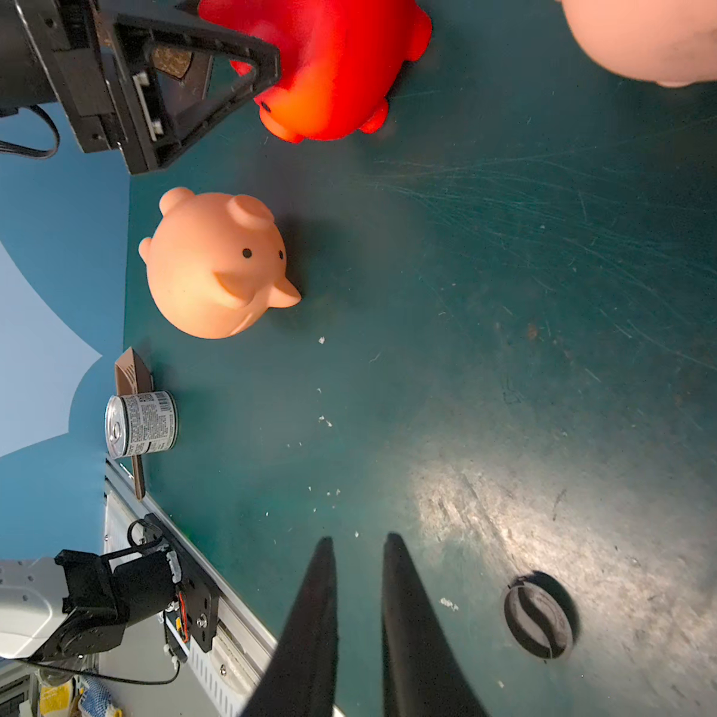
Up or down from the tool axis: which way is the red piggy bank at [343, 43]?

up

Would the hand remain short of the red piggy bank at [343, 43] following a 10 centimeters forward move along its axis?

yep

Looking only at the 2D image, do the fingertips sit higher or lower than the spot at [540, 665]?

higher

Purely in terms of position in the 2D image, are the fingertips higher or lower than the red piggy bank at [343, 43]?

lower

